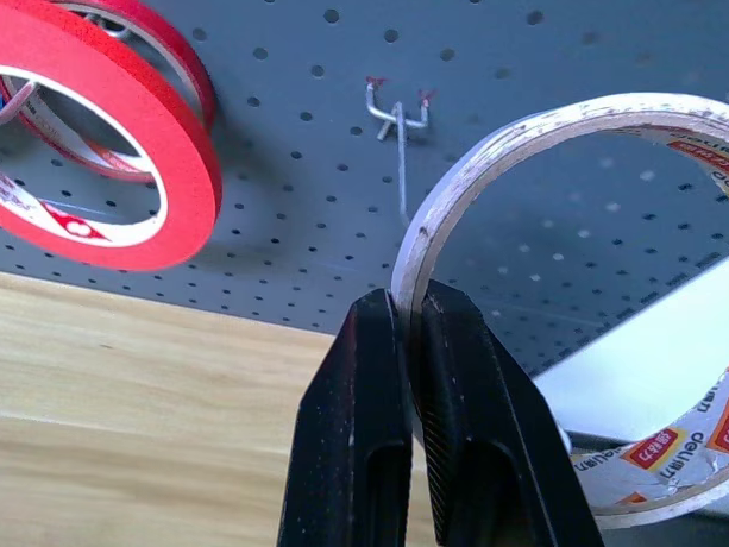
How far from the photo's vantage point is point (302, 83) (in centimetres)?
21.4

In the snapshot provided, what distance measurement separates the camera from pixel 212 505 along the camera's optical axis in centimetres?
31.1

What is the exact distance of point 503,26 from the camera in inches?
7.48

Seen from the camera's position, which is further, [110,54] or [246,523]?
[246,523]

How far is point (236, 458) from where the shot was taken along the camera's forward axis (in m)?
0.333

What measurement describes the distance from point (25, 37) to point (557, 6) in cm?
19.0

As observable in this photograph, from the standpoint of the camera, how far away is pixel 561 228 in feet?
0.958

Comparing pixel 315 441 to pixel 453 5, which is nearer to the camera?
pixel 315 441

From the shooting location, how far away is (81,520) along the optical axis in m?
0.283

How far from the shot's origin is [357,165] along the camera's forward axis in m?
0.251

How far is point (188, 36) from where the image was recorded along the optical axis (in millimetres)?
194

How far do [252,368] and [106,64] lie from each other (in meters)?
0.263

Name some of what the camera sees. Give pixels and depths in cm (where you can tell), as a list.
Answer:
- tape [554,153]
- bare hook [400,134]: 23.4 cm
- red-orange roll [90,153]: 23.1 cm

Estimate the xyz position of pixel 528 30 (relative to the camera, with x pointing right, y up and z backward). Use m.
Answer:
(0.069, 0.101, -0.191)

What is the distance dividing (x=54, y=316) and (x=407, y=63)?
1.035 ft

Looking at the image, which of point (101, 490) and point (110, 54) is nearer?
point (110, 54)

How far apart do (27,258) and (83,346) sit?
0.258 ft

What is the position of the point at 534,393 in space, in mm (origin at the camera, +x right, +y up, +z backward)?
(25, -17, -67)
